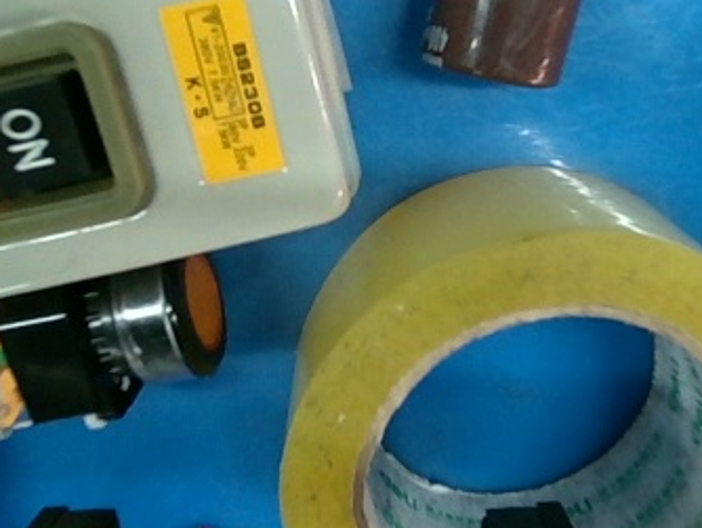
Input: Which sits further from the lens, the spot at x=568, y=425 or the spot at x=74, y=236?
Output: The spot at x=568, y=425
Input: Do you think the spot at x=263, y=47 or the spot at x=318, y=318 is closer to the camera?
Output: The spot at x=263, y=47
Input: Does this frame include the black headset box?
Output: No
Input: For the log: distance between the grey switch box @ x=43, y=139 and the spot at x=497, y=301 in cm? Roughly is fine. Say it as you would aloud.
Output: Nine centimetres
